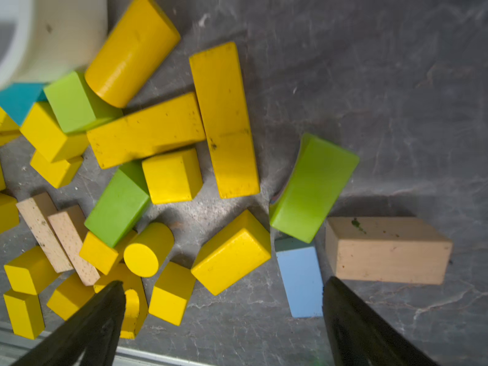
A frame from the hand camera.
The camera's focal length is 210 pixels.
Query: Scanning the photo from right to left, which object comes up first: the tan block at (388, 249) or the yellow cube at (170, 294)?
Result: the tan block
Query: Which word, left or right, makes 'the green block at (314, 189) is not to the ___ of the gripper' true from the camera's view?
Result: left
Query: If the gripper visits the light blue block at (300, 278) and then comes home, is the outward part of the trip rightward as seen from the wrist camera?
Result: yes
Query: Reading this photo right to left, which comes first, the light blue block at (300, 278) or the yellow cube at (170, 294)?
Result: the light blue block
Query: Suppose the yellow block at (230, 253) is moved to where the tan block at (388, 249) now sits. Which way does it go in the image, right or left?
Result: right
